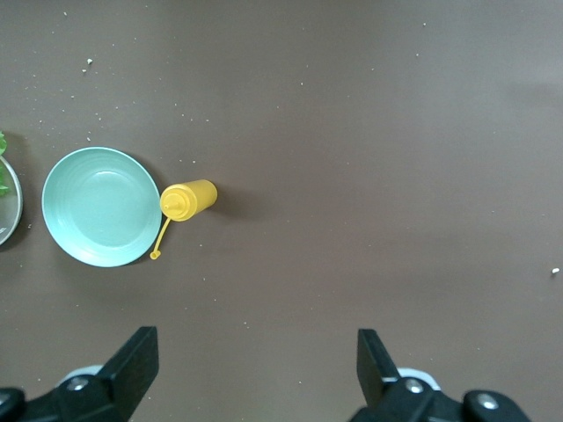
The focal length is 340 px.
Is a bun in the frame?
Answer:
No.
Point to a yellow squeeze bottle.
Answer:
(189, 198)
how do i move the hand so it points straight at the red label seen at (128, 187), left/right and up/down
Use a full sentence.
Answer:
I don't see the red label anywhere in the frame.
